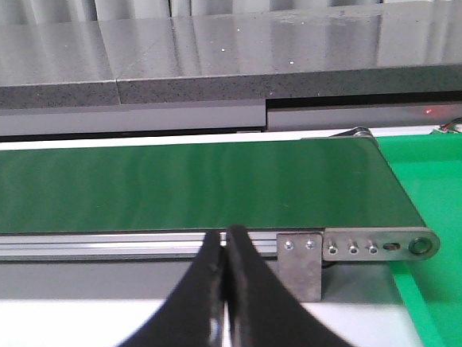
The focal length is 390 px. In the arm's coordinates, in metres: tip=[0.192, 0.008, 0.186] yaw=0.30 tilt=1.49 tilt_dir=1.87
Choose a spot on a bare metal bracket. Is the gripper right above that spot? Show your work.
Bare metal bracket: at (299, 249)
Where the gripper would land: below the image
Error right in the image ≈ 0.048 m
Error up in the image ≈ 0.145 m
Image right, in the arm's axes = (cos(yaw), sin(yaw)) = (cos(0.30), sin(0.30)) = (0.955, 0.296)
Image up, in the arm's axes = (-sin(yaw), cos(yaw)) = (-0.296, 0.955)
Move = error right × image right + error up × image up = 0.048 × (0.955, 0.296) + 0.145 × (-0.296, 0.955) = (0.003, 0.153) m
Goal = tip + move = (0.192, 0.008) + (0.003, 0.153) = (0.195, 0.161) m
Distance to move = √(0.003² + 0.153²) = 0.153 m
Lined up (within 0.02 m)? 0.153 ≥ 0.02, so no
